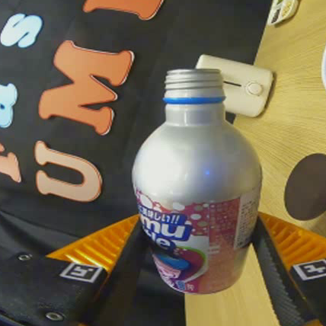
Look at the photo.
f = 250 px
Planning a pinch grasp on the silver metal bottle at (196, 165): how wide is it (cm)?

6.0 centimetres.

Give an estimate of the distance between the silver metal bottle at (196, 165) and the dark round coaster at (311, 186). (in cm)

23.6 centimetres.

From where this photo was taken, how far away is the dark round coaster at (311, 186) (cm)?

27.6 centimetres.

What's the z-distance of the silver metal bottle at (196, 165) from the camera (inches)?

4.0 inches.

